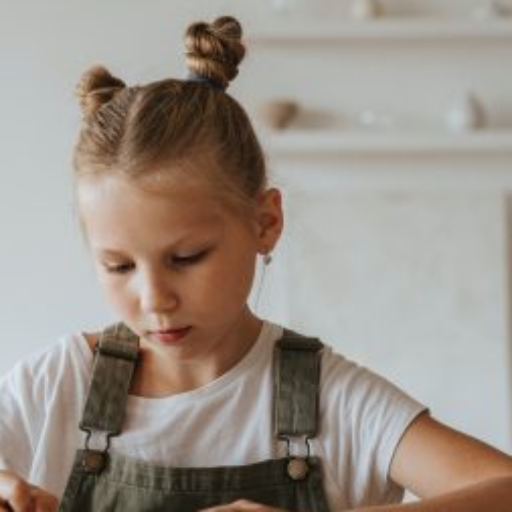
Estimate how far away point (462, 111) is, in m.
3.914
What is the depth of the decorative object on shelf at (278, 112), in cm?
392.2
